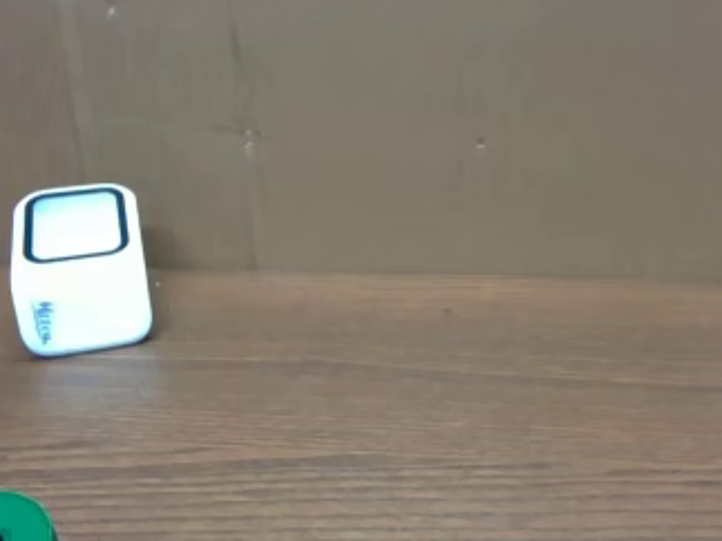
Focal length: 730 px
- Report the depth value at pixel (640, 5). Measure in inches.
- 21.1 inches
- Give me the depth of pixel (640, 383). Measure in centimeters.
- 46.6 centimeters
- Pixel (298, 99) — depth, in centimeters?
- 59.4 centimeters
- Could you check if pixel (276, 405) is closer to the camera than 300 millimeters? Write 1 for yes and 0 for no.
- 0
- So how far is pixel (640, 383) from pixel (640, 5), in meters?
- 0.279 meters
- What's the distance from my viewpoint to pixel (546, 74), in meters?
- 0.563 meters
